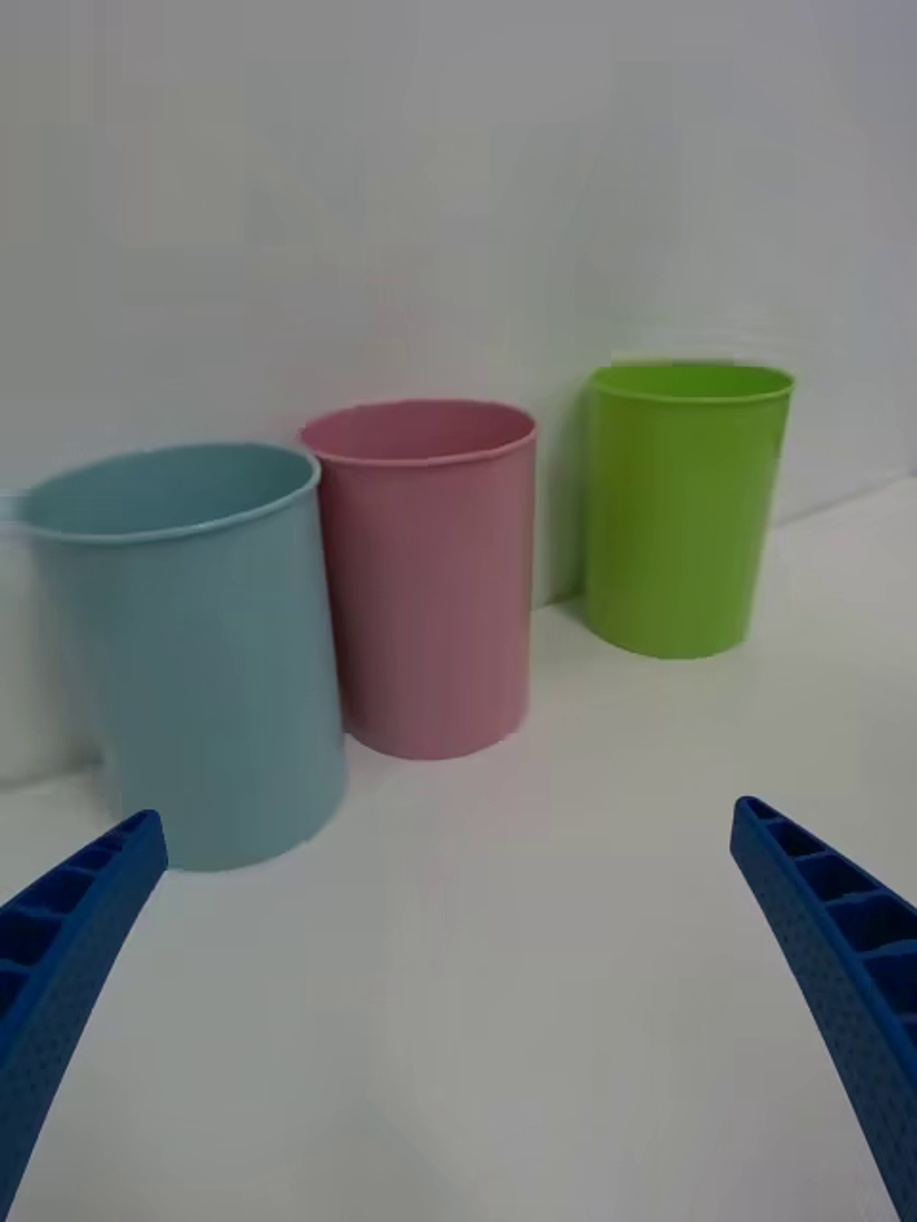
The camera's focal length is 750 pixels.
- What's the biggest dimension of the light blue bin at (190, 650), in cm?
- 26.5 cm
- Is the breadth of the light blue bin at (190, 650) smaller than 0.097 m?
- No
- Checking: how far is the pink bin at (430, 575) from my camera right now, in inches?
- 18.5 in
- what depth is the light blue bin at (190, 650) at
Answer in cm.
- 37.9 cm
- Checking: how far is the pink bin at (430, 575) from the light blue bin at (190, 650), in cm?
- 15.6 cm
